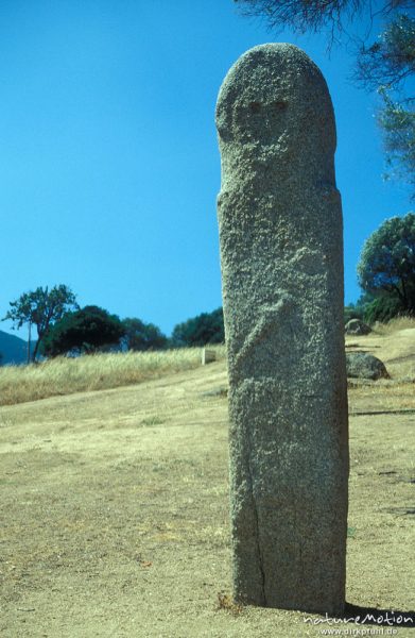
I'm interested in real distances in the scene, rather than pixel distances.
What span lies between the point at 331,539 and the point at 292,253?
1668 millimetres

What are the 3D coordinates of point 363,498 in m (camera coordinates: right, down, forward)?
(1.66, 1.90, 8.45)

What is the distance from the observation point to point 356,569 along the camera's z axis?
5918mm

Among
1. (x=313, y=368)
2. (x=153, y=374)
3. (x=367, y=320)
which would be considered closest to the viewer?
(x=313, y=368)

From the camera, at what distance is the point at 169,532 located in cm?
730

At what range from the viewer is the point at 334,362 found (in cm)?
455

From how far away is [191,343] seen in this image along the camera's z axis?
5894 cm

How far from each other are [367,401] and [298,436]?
11.4 metres

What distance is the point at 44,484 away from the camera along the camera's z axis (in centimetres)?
991

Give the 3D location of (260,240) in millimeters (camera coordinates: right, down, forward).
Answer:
(314, -461, 4711)

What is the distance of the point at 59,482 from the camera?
1002cm

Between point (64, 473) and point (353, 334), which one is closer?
point (64, 473)

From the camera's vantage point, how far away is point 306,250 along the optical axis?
15.0 ft

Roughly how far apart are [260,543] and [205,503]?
12.6 ft

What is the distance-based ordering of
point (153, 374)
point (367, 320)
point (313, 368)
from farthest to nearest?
point (367, 320) > point (153, 374) > point (313, 368)

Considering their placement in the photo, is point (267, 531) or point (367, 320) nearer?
point (267, 531)

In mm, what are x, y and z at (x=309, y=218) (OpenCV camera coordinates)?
(590, -580, 4609)

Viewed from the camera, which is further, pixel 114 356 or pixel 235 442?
pixel 114 356

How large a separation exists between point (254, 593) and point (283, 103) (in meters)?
2.95

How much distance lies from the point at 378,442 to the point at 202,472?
2811 mm

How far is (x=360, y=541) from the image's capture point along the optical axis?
267 inches

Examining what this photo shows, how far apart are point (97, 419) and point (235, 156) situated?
1327cm

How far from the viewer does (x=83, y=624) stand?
4816mm
